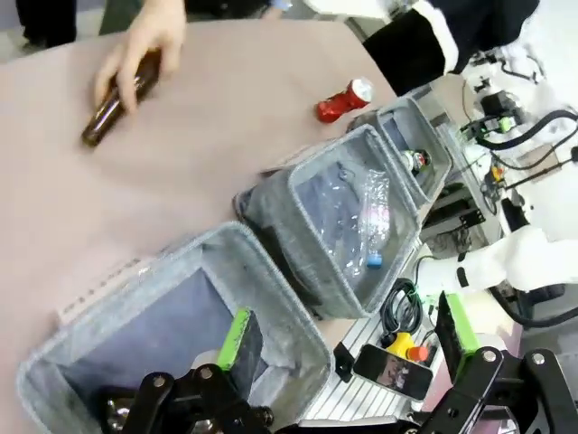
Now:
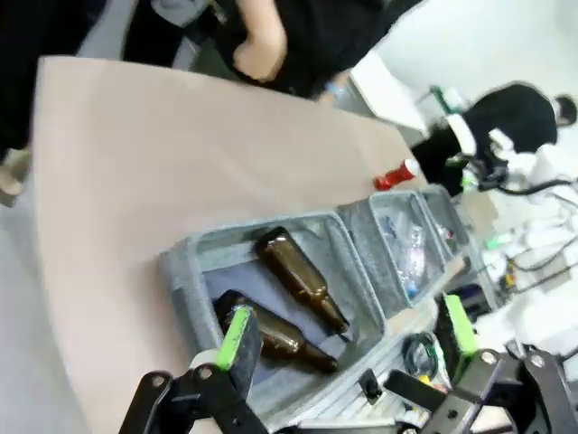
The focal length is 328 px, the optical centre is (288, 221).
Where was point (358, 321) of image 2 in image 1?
[298, 345]
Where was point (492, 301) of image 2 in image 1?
[480, 201]
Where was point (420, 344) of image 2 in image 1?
[400, 291]
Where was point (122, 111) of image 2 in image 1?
out of view
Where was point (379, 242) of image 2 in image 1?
[314, 243]
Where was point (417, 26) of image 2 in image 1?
out of view
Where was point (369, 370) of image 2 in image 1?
[340, 343]
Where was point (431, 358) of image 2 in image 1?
[414, 304]
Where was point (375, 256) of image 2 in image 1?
[310, 259]
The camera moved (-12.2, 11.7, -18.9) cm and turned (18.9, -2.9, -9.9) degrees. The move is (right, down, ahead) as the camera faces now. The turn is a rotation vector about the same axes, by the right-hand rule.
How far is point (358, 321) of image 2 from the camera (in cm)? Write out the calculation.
Match in image 1: (298, 345)
Lens distortion: small
With the camera's turn undone = (298, 345) rotated by (-18.9, 2.9, 9.9) degrees = (282, 494)
Parallax in y = 494 - 321 = 173 px
Pixels from centre = 494 - 221 = 273 px
Depth = (focal length * move down - pixels from centre * move ahead) / parallax = (328 * 11.7 - 273 * (-18.9)) / 173 = (3837.6 - (-5159.7)) / 173 = 8997.3 / 173 = 52.0 cm
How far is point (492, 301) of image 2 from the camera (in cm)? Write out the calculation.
Match in image 1: (480, 201)
Lens distortion: too large to triangulate
Depth: about 168.2 cm
